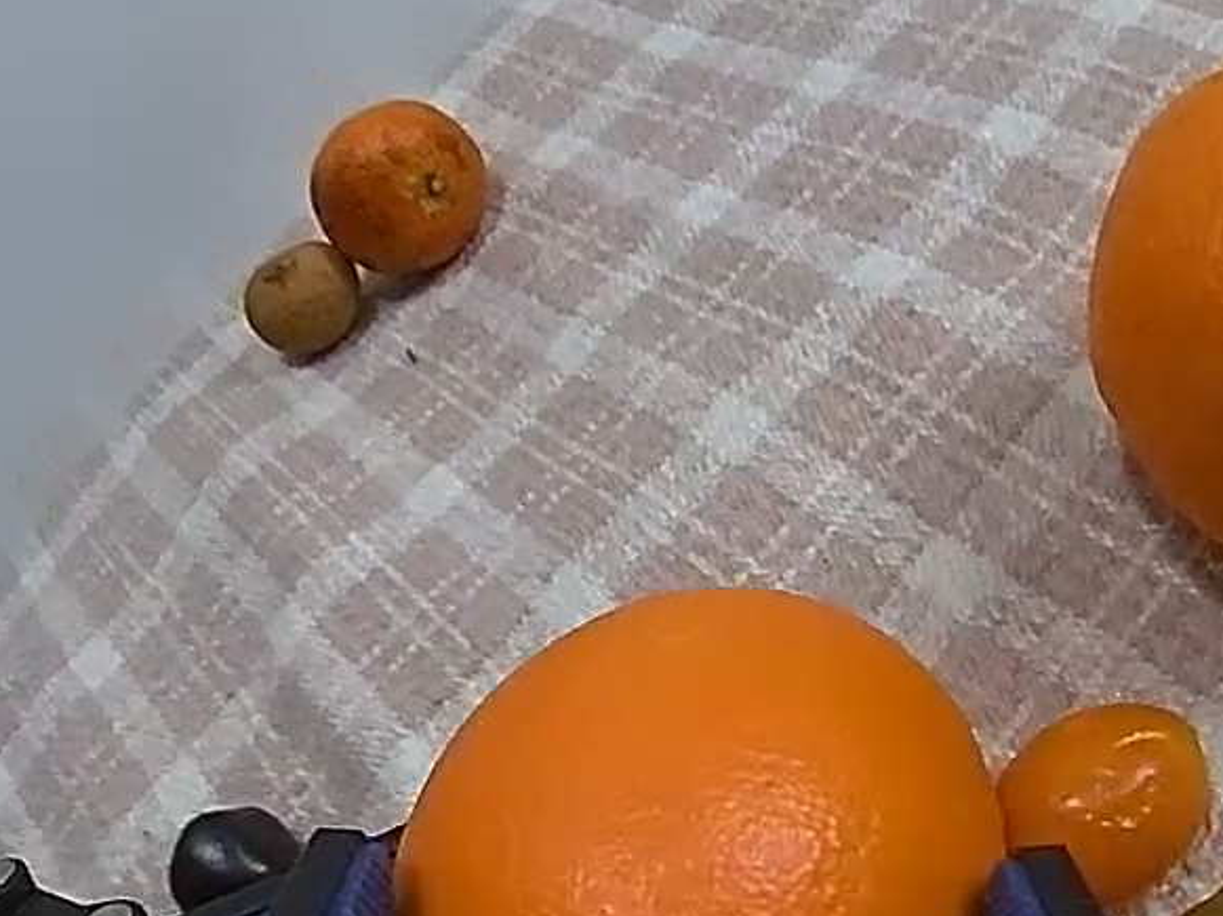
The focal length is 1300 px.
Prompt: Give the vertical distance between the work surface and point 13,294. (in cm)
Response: 4.4cm

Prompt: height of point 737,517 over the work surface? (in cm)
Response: 0.0cm

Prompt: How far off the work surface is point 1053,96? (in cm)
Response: 0.0cm

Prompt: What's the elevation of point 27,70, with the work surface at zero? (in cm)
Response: 8.1cm

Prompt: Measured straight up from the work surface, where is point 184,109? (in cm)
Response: 4.2cm

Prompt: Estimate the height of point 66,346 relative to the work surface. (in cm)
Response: 2.2cm

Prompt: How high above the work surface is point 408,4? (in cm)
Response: 1.7cm

